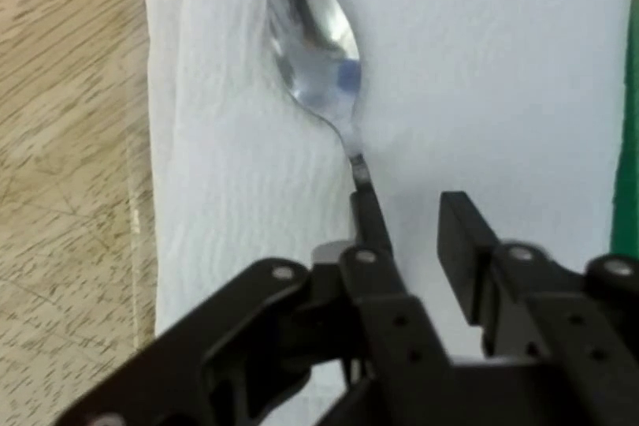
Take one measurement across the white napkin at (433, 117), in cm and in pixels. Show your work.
Real size ≈ 15.5 cm
Opposite edges: (150, 95), (620, 133)
Apparent size = sqrt((620 - 150)^2 + (133 - 95)^2) = 472 px
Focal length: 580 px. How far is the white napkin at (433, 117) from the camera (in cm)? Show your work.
Depth = focal length * real size / apparent size = 580 * 15.5 / 472 = 19.0 cm
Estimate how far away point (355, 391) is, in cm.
9.0
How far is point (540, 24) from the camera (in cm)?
18.9
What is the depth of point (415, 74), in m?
0.19
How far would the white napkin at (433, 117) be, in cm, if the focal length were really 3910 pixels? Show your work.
Depth = focal length * real size / apparent size = 3910 * 15.5 / 472 = 128.4 cm
